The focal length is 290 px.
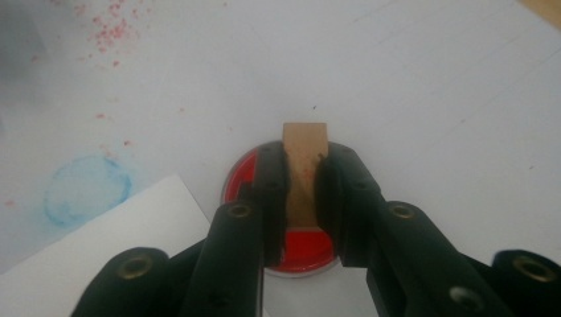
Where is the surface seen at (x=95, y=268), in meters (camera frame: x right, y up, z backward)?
(-0.099, -0.060, -0.153)

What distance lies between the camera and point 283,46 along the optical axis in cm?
22.8

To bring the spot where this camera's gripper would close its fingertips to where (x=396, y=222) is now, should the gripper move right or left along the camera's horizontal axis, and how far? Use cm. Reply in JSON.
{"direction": "right", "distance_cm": 1.9}

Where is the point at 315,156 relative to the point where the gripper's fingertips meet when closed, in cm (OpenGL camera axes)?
(0.4, 0.7, 0.9)

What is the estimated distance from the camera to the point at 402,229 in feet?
0.216

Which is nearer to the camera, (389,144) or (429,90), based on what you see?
(389,144)

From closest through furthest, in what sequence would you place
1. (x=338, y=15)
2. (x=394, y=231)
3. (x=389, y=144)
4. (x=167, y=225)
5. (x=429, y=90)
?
(x=394, y=231) → (x=167, y=225) → (x=389, y=144) → (x=429, y=90) → (x=338, y=15)

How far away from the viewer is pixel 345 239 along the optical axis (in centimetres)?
7.9

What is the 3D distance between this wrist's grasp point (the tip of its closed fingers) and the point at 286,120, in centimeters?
9.4

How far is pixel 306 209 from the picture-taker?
0.096 m

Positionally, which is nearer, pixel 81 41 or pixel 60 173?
pixel 60 173

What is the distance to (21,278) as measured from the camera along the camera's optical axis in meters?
0.150

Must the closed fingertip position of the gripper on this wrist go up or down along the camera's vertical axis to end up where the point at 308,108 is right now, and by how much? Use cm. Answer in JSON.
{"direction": "up", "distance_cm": 4.2}

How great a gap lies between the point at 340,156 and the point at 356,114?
0.119m

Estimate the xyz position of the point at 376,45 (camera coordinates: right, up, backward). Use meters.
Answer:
(0.079, 0.093, -0.236)

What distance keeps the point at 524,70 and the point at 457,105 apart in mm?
77

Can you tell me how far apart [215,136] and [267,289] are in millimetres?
100

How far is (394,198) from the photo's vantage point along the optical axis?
183 millimetres

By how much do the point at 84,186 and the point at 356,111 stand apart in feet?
0.604

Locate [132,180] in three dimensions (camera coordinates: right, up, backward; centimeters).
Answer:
(-9.0, -1.4, -17.6)

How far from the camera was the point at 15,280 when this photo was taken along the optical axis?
0.149 metres

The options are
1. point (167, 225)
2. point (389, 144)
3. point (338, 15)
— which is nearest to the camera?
point (167, 225)

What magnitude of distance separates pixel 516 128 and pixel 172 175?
0.247 meters

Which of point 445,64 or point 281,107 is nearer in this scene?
point 281,107

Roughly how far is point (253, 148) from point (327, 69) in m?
0.093

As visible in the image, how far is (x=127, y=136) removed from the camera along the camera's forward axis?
187mm

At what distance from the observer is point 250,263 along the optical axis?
0.057 metres
